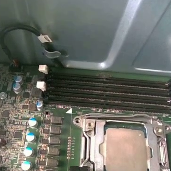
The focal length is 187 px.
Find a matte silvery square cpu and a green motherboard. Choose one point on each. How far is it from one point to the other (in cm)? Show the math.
Matte silvery square cpu: at (125, 150), depth ≈ 17.5 cm
Green motherboard: at (59, 143), depth ≈ 18.2 cm
Offset in the image plane ≈ 6.3 cm
Depth offset = 18.2 - 17.5 = 0.7 cm
Straight-line distance = sqrt(offset in the image plane^2 + depth offset^2) = sqrt(6.3^2 + 0.7^2) = 6.3 cm
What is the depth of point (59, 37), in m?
0.179
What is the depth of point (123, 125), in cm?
18.9
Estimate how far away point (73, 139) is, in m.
0.185
